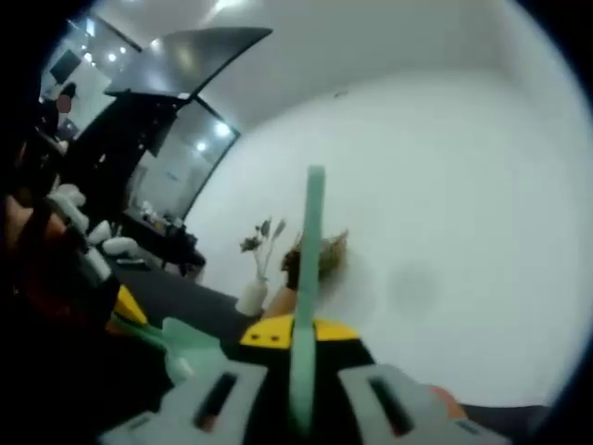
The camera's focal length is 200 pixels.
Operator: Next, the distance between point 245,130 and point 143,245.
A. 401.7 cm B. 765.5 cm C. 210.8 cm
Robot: C.
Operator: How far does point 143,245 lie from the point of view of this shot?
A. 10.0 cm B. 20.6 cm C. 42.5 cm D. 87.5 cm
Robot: D.
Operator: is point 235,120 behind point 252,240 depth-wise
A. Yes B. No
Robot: A.
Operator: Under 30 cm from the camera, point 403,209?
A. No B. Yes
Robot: A.
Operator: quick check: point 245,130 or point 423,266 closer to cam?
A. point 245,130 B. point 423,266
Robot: B.
